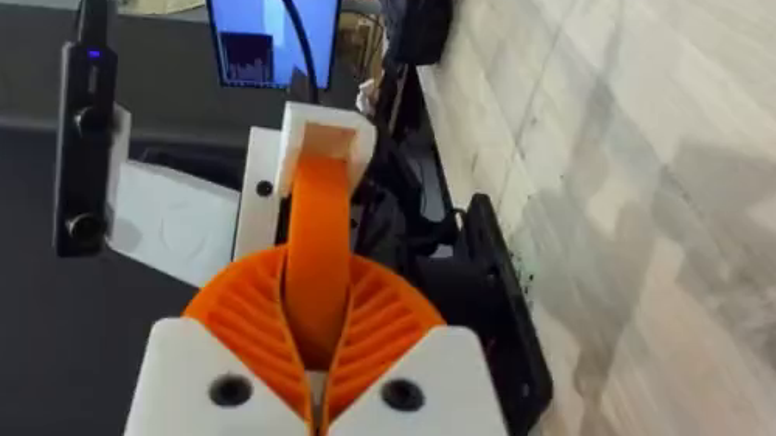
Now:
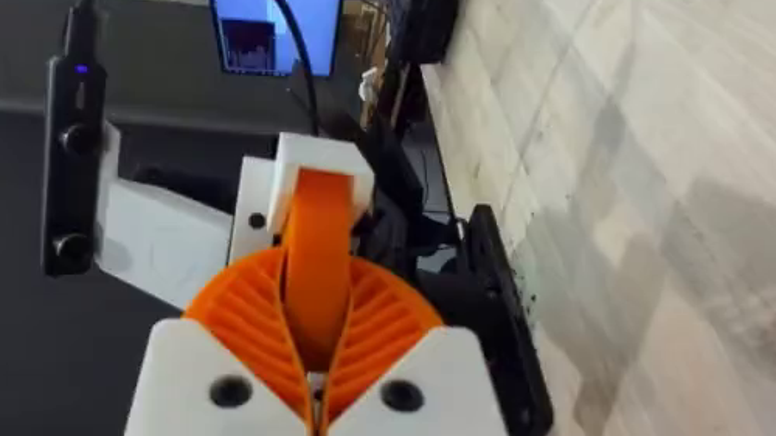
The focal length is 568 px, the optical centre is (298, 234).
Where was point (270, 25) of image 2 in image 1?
[268, 37]
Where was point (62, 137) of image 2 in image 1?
[76, 119]
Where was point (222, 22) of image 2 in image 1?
[221, 35]
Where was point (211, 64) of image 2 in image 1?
[210, 79]
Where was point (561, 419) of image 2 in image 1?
[560, 391]
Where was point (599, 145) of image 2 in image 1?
[591, 122]
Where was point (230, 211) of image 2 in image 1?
[238, 188]
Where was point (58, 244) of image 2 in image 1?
[70, 225]
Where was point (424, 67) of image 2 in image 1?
[421, 69]
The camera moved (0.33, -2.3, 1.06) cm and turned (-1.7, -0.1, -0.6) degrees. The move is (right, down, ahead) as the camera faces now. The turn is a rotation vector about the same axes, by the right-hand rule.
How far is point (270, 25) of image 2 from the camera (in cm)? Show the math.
Same point in image 1: (268, 37)
Lens distortion: small
Without the rotation = (268, 37) rotated by (1.7, 0.1, 0.6) degrees = (271, 18)
Parallax in y = 18 - 25 = -7 px, too small to triangulate
Estimated depth ~ 157.5 cm
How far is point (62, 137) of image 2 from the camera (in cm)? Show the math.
Same point in image 1: (76, 119)
Lens distortion: small
Without the rotation = (76, 119) rotated by (1.7, 0.1, 0.6) degrees = (77, 99)
Parallax in y = 99 - 137 = -38 px
Pixels from centre = 99 - 234 = -135 px
Depth = (focal length * move down - pixels from centre * move ahead) / parallax = (568 * (-2.3) - (-135) * 1.06) / (-38) = (-1306.4 - (-143.1)) / (-38) = -1163.3 / (-38) = 30.6 cm
